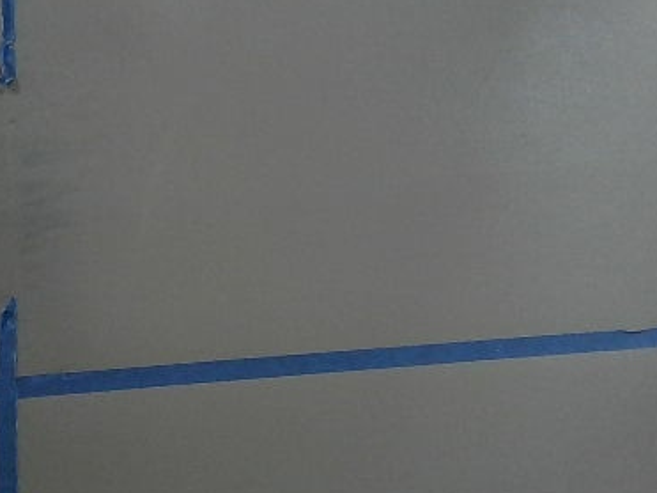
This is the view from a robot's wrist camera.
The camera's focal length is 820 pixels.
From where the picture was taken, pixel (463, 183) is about 422 millimetres away.
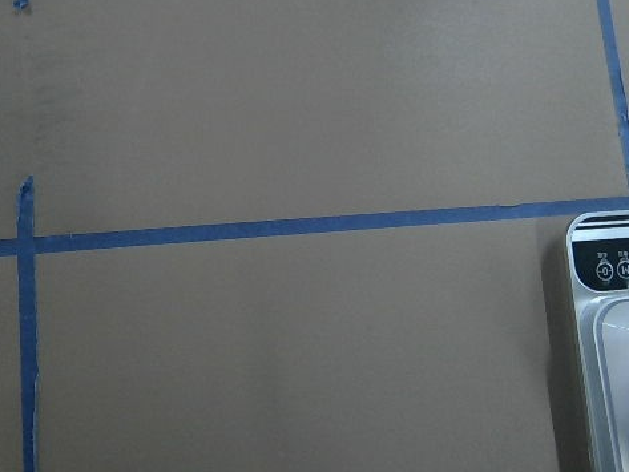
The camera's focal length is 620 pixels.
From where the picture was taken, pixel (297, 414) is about 380 millimetres away.
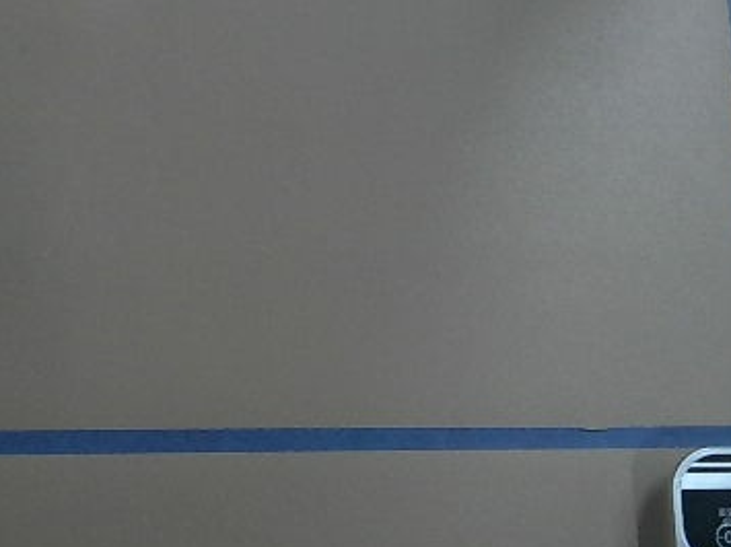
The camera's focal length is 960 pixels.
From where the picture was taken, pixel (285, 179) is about 441 millimetres away.
